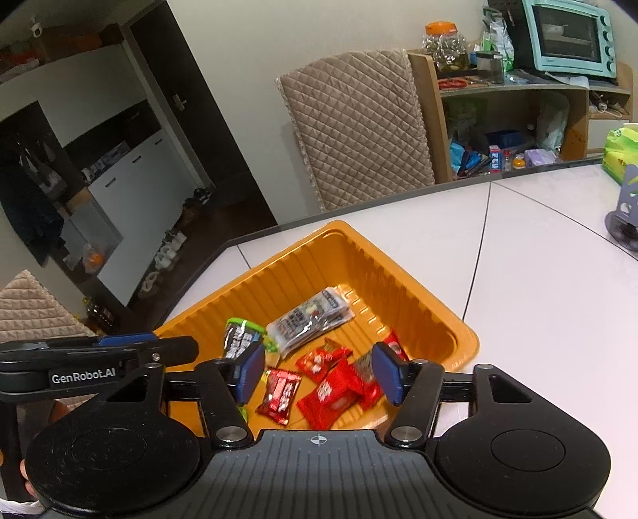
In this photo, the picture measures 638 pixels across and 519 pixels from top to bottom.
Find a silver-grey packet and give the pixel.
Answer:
(311, 319)

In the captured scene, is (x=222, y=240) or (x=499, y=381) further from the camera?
(x=222, y=240)

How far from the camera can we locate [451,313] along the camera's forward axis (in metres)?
0.203

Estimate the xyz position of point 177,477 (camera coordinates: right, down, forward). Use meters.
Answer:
(-0.026, 0.037, 0.040)

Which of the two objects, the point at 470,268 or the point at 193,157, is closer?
the point at 470,268

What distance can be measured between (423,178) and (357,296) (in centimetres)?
80.8

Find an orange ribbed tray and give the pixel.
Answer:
(303, 264)

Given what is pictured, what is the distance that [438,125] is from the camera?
0.735 meters

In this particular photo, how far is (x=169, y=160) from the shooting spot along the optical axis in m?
2.430

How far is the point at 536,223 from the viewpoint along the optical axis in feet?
1.025

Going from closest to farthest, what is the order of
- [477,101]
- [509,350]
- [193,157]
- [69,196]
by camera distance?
[509,350] → [477,101] → [69,196] → [193,157]

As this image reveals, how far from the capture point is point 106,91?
1642mm

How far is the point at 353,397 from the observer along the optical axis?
231 mm

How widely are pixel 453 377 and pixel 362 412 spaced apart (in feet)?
0.552

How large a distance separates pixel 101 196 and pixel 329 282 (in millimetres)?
2132

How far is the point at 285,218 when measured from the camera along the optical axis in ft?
4.836

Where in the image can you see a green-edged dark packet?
(241, 339)

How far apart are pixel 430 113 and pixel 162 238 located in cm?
225.3

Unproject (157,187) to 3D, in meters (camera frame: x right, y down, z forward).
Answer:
(-1.422, -0.775, 2.254)

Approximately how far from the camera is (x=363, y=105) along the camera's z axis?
0.841m
